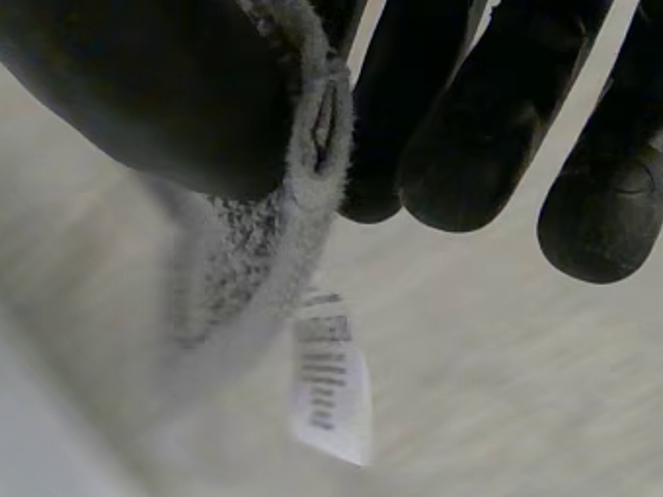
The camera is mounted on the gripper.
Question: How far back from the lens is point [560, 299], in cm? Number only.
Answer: 55.2

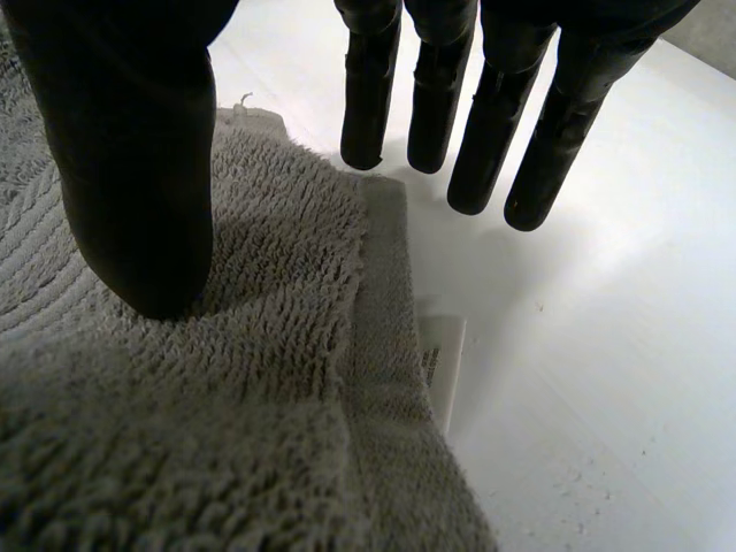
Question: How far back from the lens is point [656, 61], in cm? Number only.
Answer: 46.9

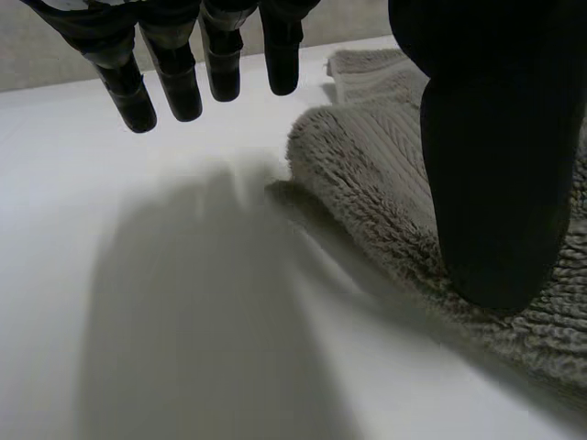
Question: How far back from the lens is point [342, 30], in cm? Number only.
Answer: 66.3

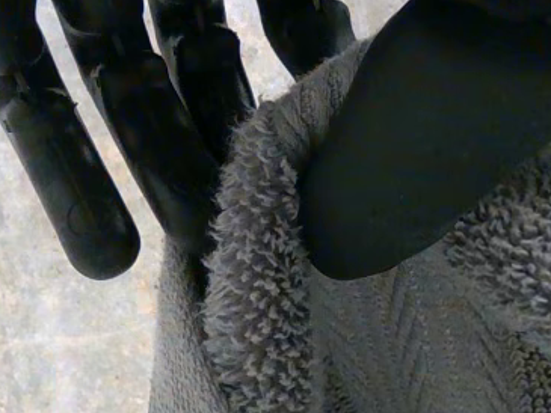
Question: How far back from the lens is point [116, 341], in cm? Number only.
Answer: 67.3

